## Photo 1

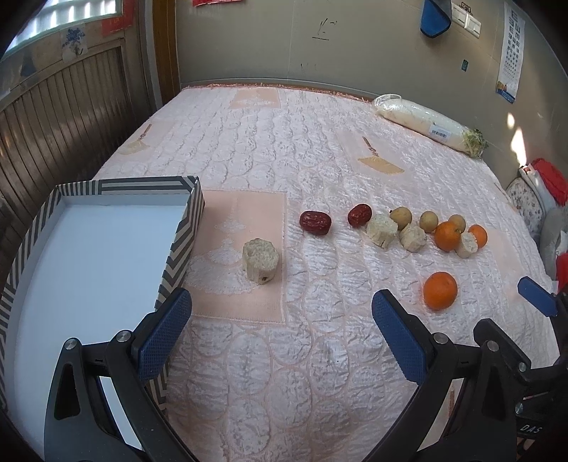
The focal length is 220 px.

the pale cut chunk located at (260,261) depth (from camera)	0.154 m
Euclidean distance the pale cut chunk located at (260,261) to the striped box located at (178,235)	0.061 m
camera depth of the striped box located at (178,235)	0.140 m
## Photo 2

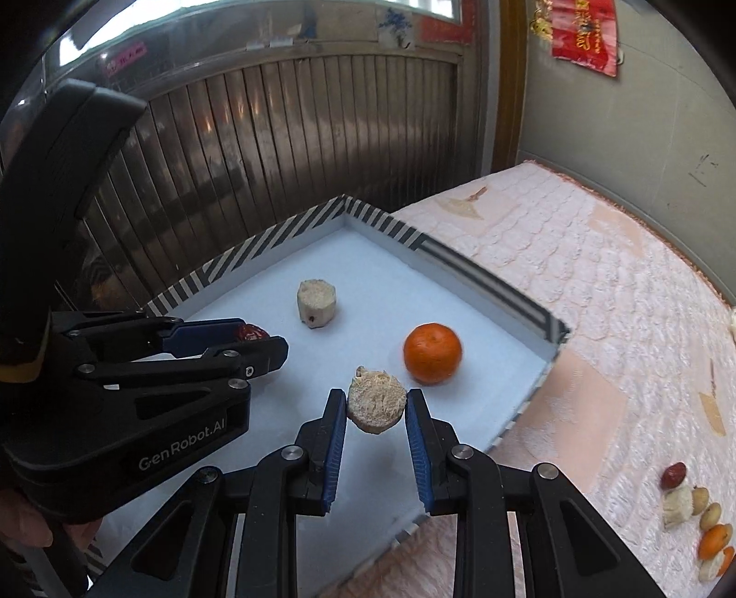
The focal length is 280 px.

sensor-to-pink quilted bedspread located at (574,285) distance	0.213 m
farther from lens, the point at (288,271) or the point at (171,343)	the point at (288,271)
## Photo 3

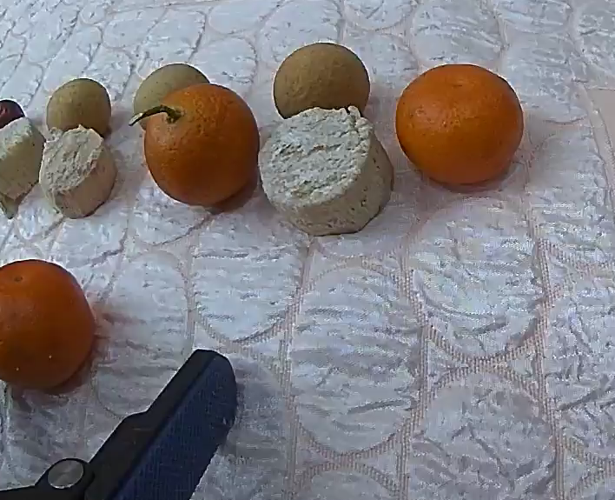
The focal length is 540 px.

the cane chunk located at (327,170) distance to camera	0.125 m
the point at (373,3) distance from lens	0.188 m
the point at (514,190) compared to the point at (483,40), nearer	the point at (514,190)
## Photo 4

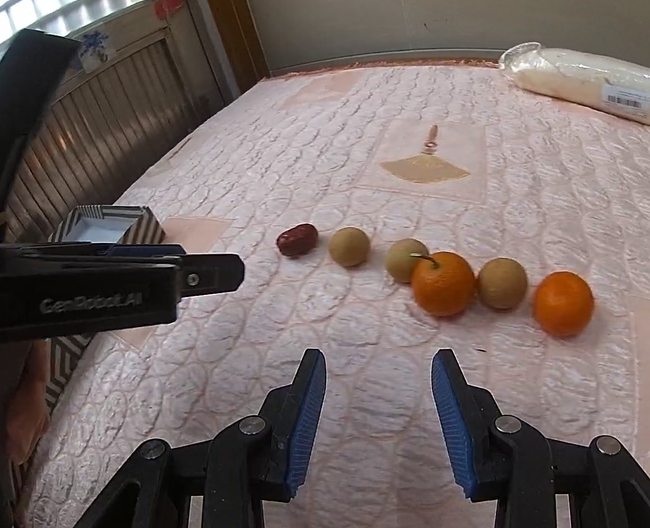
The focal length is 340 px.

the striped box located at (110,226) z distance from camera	0.360 m
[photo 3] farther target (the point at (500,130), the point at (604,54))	the point at (604,54)
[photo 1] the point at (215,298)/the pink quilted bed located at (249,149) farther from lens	the pink quilted bed located at (249,149)
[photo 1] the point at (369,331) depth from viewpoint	0.143 m
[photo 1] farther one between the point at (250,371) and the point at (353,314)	the point at (353,314)
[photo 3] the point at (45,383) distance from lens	0.124 m
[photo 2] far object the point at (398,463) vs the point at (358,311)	the point at (358,311)
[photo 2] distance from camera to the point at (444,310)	0.199 m
